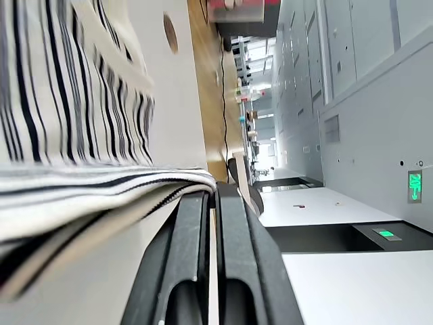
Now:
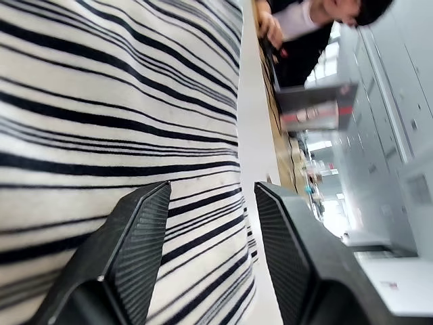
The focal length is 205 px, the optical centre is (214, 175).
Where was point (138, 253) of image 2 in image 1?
out of view
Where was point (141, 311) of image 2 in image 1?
on the gripper
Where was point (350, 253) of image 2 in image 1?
on the gripper
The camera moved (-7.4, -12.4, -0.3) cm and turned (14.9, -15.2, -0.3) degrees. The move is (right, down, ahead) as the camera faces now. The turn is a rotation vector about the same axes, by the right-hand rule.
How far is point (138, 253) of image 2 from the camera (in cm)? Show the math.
Same point in image 1: out of view, so can't triangulate
Depth by eye ≈ 6.7 cm
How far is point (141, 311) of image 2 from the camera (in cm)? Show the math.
Same point in image 1: it moves with the camera, so can't triangulate
Depth by eye ≈ 7.0 cm
